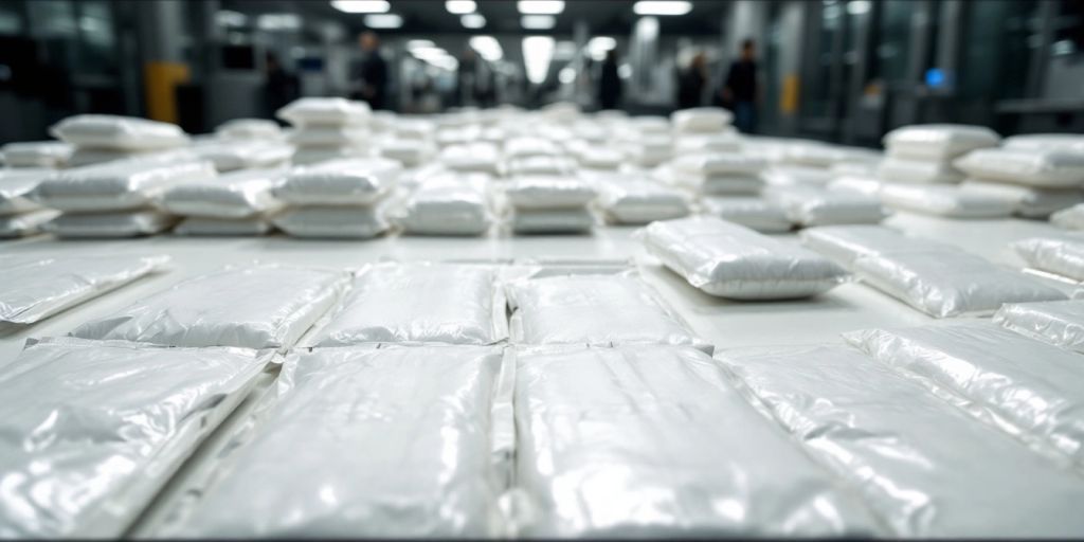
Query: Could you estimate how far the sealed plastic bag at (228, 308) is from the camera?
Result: Relative to the camera, the sealed plastic bag at (228, 308) sits at a depth of 59.9 centimetres.
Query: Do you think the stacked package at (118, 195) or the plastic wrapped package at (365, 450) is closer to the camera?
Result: Of the stacked package at (118, 195) and the plastic wrapped package at (365, 450), the shallower in depth is the plastic wrapped package.
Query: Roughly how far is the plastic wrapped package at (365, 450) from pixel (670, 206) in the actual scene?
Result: The distance from the plastic wrapped package at (365, 450) to pixel (670, 206) is 79.8 centimetres.
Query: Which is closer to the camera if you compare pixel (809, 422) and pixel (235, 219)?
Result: Out of pixel (809, 422) and pixel (235, 219), closest to the camera is pixel (809, 422).
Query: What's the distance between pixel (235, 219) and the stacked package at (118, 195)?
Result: The Euclidean distance from pixel (235, 219) to the stacked package at (118, 195) measures 14.9 centimetres.
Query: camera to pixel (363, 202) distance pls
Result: From the viewpoint of this photo, pixel (363, 202) is 101.6 centimetres away.
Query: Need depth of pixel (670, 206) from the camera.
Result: The image puts pixel (670, 206) at a depth of 111.5 centimetres.
